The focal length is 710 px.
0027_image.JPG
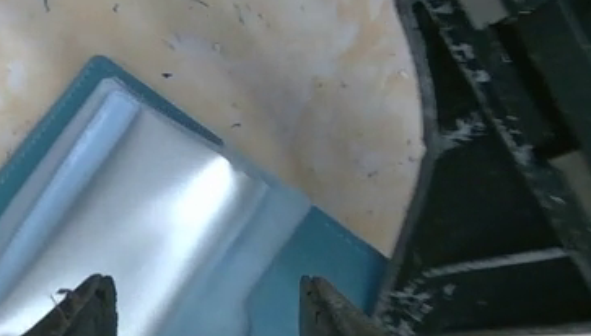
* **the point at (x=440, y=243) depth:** 21 cm.
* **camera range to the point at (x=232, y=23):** 30 cm.
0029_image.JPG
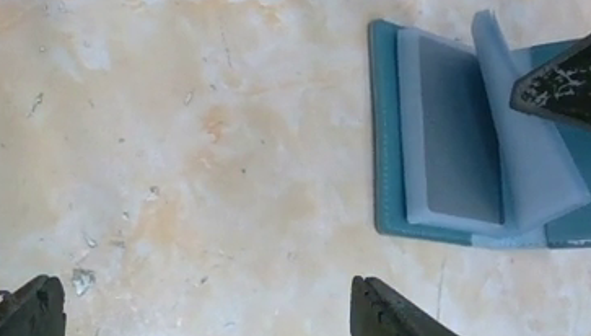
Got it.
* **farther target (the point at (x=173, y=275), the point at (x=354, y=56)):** The point at (x=354, y=56).
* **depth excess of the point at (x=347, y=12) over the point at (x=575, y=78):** 5 cm.
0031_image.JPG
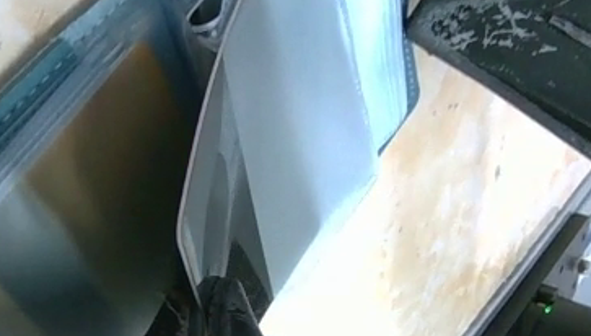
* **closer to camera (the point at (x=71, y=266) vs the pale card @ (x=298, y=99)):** The point at (x=71, y=266).
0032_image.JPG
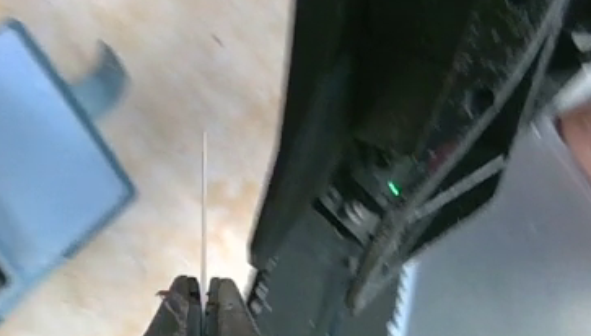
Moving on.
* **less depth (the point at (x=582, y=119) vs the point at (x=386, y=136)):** The point at (x=386, y=136).
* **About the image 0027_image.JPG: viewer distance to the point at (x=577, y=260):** 18 cm.
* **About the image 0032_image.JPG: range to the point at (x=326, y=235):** 45 cm.
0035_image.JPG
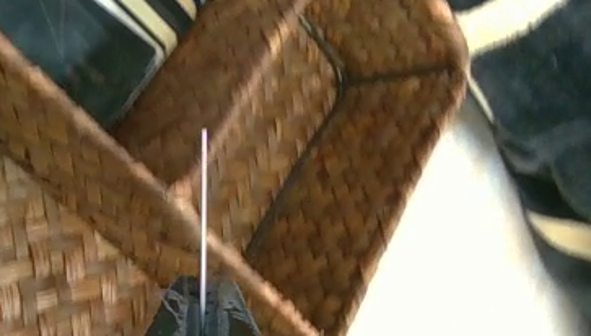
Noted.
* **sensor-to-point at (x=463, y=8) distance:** 34 cm.
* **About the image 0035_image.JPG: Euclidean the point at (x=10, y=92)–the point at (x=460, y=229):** 34 cm.
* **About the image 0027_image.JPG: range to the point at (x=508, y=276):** 20 cm.
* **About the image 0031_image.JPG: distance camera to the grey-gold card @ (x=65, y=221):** 12 cm.
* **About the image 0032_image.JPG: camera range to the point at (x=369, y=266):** 23 cm.
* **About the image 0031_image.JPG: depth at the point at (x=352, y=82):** 18 cm.
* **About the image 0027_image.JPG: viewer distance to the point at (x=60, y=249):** 23 cm.
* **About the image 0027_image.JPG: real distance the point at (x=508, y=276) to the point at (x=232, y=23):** 16 cm.
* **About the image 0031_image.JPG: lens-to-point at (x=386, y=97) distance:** 21 cm.
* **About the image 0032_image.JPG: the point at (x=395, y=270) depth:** 25 cm.
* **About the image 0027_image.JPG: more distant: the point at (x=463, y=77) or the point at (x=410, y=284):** The point at (x=410, y=284).
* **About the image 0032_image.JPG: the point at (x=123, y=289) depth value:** 32 cm.
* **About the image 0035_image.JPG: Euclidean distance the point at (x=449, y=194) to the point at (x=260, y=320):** 24 cm.
